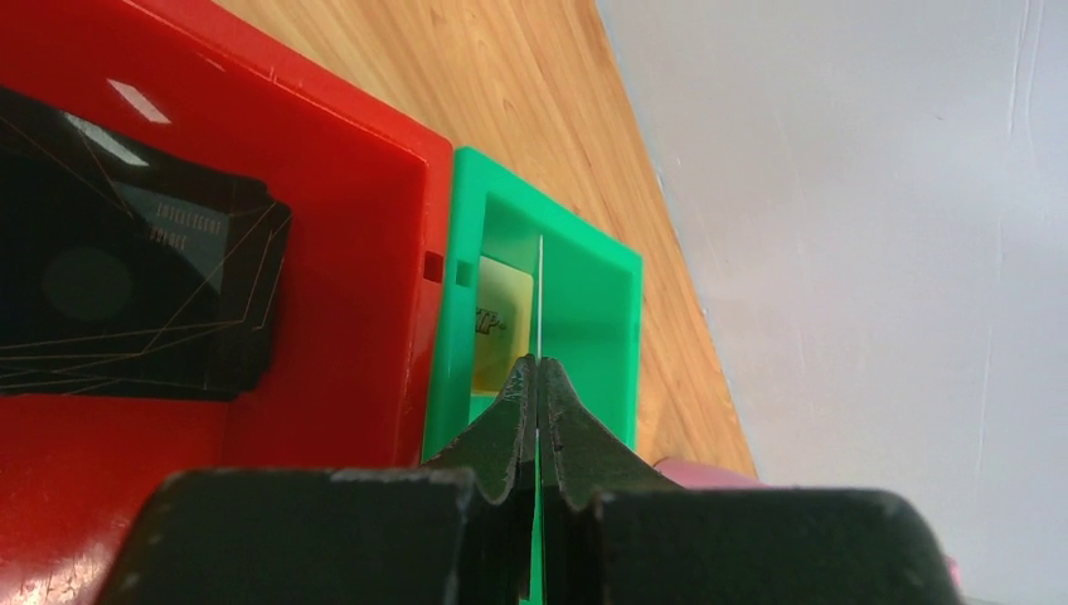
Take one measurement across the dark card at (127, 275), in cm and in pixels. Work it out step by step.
Physical size: about 5.6 cm
Edges: (111, 389), (146, 145)
Size in the image = sqrt((146 - 111)^2 + (389 - 145)^2) = 246 px
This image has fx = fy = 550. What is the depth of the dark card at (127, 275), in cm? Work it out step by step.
Distance = focal length * physical size / size in the image = 550 * 5.6 / 246 = 12.5 cm
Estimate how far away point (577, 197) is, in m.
0.356
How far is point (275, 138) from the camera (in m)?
0.125
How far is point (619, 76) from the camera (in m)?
0.413
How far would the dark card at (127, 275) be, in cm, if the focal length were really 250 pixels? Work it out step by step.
Distance = focal length * physical size / size in the image = 250 * 5.6 / 246 = 5.7 cm
